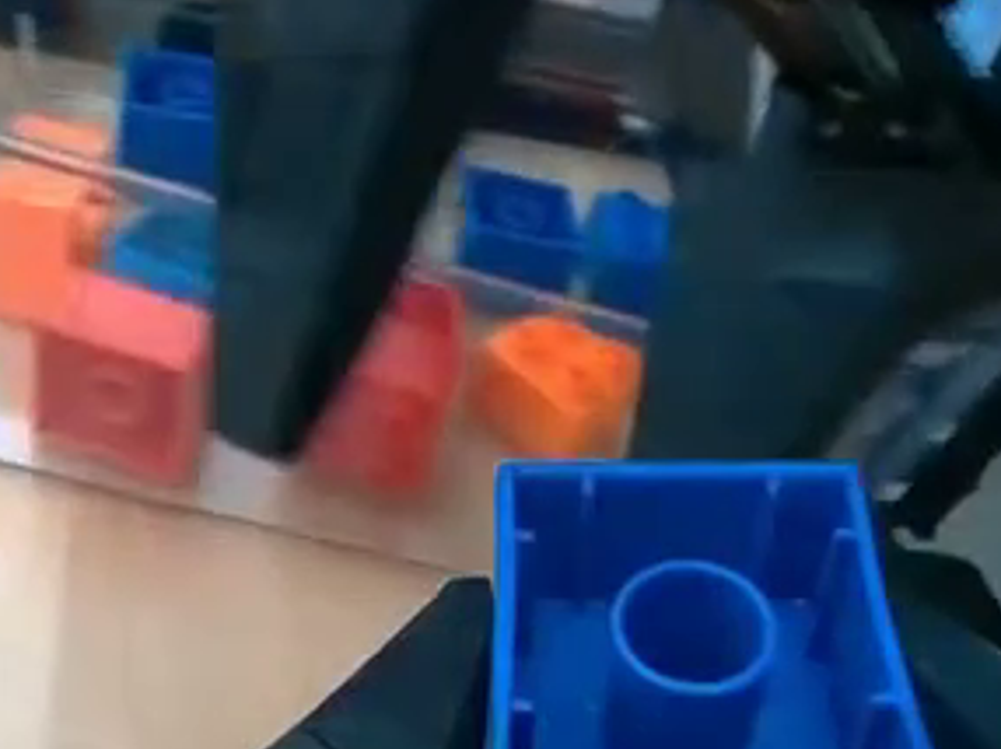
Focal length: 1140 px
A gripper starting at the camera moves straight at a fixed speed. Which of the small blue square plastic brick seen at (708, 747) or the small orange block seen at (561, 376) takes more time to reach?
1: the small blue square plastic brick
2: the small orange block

2

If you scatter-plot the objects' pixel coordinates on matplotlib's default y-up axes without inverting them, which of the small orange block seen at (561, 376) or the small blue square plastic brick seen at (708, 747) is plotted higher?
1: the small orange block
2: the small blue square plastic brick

2

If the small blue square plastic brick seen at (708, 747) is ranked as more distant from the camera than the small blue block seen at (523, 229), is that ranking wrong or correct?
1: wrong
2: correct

1

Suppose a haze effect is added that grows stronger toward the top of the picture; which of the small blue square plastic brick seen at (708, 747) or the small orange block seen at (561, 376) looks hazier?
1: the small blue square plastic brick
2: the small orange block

2

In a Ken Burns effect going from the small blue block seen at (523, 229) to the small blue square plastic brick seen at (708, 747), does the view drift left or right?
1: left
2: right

2

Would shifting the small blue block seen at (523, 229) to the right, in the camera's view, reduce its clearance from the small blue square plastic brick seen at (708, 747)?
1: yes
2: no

1

